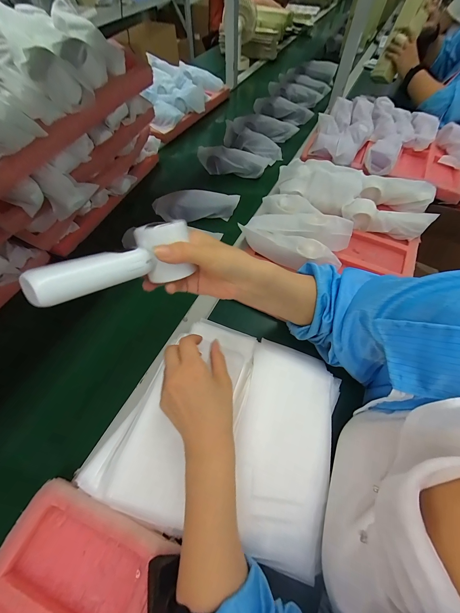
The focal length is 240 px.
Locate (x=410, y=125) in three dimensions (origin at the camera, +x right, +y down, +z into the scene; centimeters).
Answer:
(55.1, -55.2, 74.7)

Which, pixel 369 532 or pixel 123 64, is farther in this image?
pixel 123 64

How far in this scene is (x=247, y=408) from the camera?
35.3 centimetres

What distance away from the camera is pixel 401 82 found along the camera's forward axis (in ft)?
3.277

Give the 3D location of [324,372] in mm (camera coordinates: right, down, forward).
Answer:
(145, 102, 375)

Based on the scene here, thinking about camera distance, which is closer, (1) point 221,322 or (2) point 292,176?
(1) point 221,322

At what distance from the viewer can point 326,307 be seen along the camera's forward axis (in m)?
0.349

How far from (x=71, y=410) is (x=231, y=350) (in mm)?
320

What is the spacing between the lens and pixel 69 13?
459 millimetres

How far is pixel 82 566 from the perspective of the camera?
0.931ft

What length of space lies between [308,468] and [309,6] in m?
2.598

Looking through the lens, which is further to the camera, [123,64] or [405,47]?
[405,47]

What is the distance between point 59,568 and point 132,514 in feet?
0.311

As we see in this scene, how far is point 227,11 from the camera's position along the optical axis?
864 mm

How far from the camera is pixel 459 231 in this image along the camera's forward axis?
1.096 metres

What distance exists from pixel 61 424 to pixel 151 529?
249mm

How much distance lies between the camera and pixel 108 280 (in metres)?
0.205

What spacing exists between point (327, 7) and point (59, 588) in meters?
2.966

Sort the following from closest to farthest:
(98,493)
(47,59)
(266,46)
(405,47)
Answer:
(98,493)
(47,59)
(405,47)
(266,46)

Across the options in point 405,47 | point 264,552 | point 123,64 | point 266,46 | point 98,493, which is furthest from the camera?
point 266,46

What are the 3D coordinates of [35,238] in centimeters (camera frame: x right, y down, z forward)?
(-40.5, -14.2, 50.9)

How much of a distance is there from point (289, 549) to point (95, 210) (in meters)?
0.717

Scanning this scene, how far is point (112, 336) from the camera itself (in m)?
0.540
